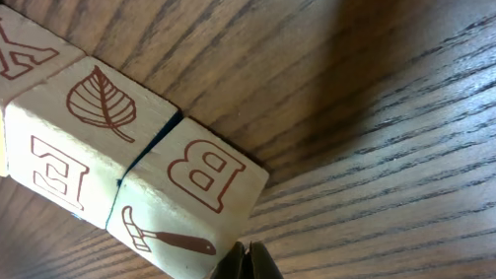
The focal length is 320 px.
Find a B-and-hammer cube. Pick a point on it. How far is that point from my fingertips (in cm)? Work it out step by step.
Where the fingertips would meet: pixel (243, 259), depth ≈ 9.5 cm
B-and-hammer cube: pixel (194, 207), depth ≈ 8.0 cm
Ahead = object depth - fingertip depth = 8.0 - 9.5 = -1.5 cm
Right of the fingertips ≈ -1.2 cm
Down from the fingertips ≈ -1.8 cm
Total distance = √(ahead² + right² + down²) = √((-1.5)² + (-1.2)² + (-1.8)²) = 2.6 cm
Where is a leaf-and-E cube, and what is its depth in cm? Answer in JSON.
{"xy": [80, 138], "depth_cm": 7.9}
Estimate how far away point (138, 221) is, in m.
0.09
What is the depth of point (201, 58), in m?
0.08
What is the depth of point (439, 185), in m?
0.09
